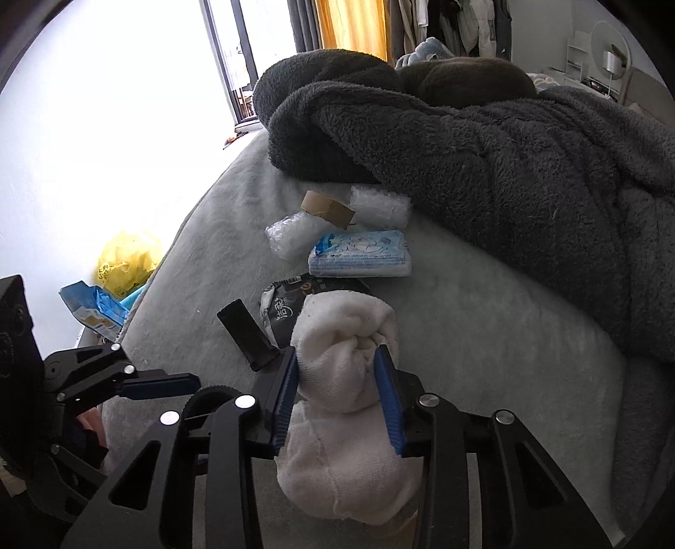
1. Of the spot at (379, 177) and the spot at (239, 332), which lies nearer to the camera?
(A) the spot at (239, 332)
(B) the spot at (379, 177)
A
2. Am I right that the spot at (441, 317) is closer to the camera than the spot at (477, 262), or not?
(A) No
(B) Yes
B
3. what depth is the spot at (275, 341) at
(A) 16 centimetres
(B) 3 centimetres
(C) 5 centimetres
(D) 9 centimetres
A
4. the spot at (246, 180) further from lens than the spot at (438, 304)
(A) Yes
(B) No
A
